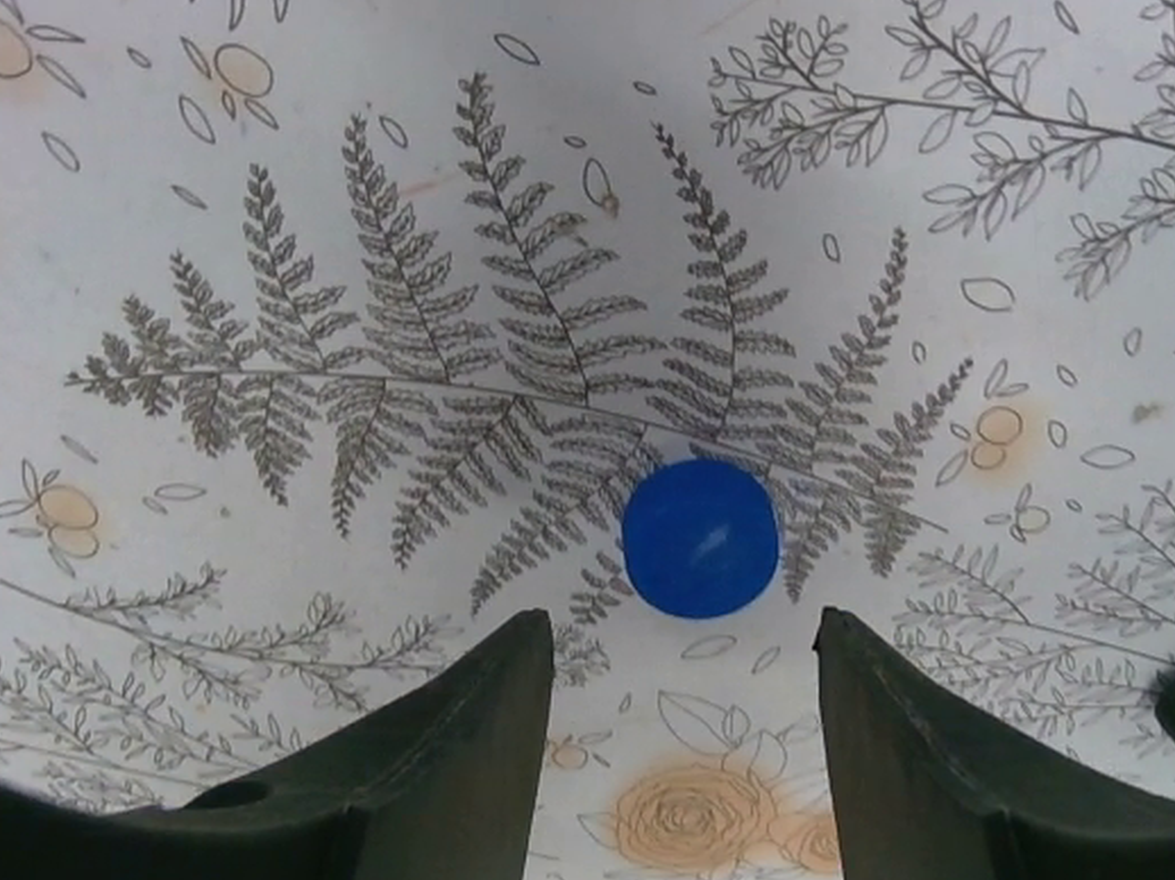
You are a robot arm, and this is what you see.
- Ignore everything else; how wide is the blue bottle cap seen at (699, 522)?
1) 73 mm 2) 29 mm 3) 115 mm 4) 46 mm
- 2
